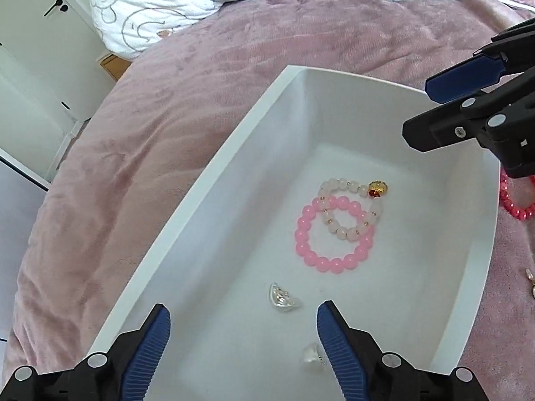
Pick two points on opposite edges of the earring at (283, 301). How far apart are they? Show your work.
Real size ≈ 2.5 cm
Endpoints: (269, 291), (293, 308)
Size in the image = √((293 - 269)² + (308 - 291)²) = 29 px
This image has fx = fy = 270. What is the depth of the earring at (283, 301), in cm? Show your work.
Depth = focal length × real size / size in the image = 270 × 2.5 / 29 = 23.3 cm
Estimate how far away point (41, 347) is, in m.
0.271
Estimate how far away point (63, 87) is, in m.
1.581
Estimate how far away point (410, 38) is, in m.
0.285
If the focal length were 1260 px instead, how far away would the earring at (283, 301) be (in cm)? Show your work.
Depth = focal length × real size / size in the image = 1260 × 2.5 / 29 = 108.6 cm
